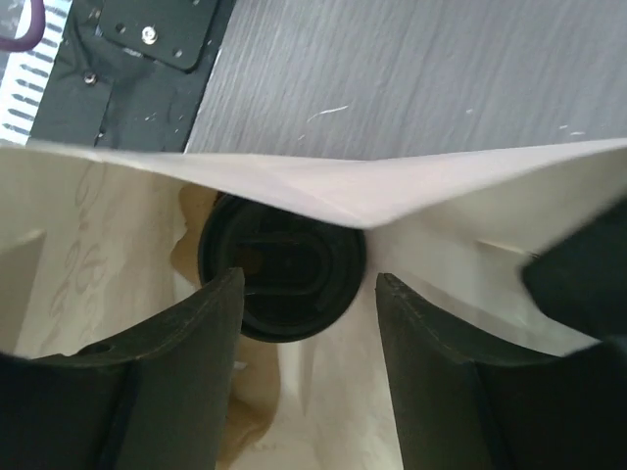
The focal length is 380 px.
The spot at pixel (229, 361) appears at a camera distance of 5 in.
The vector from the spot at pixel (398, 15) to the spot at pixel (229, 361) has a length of 12 in.
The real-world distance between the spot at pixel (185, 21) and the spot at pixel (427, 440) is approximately 12 in.
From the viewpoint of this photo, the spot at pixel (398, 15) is 12 in away.
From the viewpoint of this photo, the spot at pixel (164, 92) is 11 in away.
